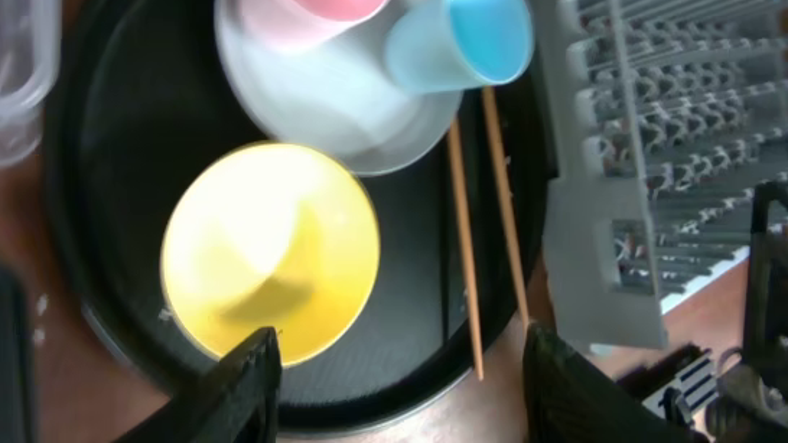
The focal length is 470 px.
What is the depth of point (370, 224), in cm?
28.7
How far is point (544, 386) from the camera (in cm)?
8.1
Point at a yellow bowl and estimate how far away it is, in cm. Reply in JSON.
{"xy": [270, 238], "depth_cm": 29.6}
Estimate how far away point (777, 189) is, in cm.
35.0
